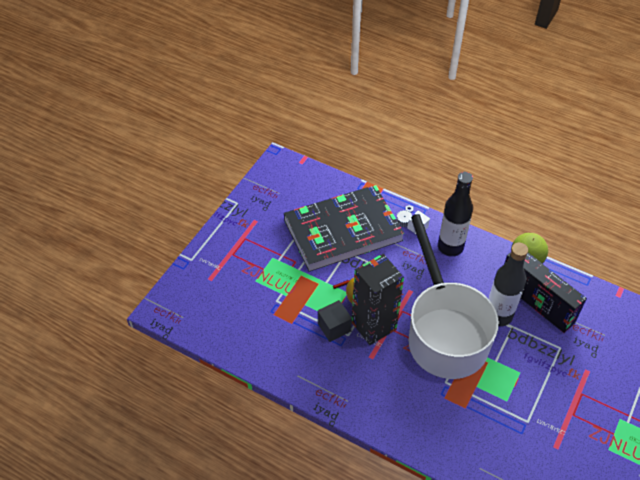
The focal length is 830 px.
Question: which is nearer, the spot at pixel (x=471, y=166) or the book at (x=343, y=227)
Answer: book at (x=343, y=227)

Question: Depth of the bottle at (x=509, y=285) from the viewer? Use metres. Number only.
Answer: 1.61

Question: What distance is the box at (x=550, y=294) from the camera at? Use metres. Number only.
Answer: 1.68

